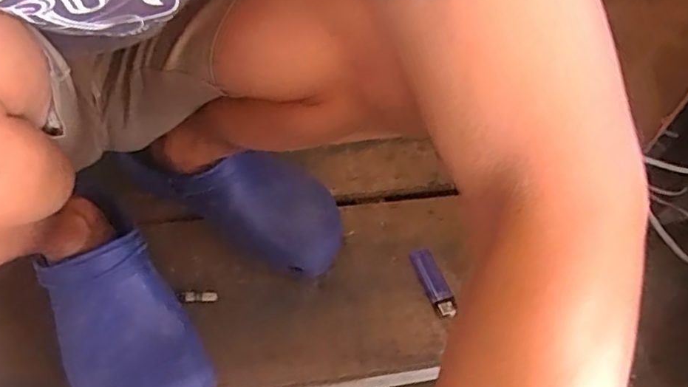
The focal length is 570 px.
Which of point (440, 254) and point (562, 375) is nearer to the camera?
point (562, 375)

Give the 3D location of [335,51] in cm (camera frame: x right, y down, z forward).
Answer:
(-0.4, -6.6, 26.8)

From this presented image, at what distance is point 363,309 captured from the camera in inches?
23.90

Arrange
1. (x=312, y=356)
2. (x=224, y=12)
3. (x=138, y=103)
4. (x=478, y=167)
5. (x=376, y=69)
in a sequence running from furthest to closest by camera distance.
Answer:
(x=312, y=356) → (x=138, y=103) → (x=224, y=12) → (x=376, y=69) → (x=478, y=167)

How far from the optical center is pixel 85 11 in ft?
0.815

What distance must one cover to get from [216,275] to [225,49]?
1.140 feet

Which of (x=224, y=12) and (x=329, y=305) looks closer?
(x=224, y=12)

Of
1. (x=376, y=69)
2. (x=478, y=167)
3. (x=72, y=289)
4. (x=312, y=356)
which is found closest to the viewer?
(x=478, y=167)

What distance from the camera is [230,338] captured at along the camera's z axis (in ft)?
1.871

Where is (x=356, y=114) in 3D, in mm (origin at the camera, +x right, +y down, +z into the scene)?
(7, -41, 296)

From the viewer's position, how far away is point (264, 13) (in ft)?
0.951

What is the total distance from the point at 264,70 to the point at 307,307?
33.9cm

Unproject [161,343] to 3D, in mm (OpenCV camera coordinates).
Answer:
(-157, 129, 492)

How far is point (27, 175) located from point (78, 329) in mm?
296

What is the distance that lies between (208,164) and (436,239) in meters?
0.270

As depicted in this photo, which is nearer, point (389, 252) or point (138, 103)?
point (138, 103)

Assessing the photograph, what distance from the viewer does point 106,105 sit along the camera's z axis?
47.7cm

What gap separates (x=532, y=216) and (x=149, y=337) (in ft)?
1.290

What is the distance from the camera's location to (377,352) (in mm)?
575

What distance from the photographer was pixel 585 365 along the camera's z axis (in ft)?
0.629

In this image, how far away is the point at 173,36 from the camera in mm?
350

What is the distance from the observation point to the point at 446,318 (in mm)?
596

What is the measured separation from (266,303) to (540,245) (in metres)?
0.439
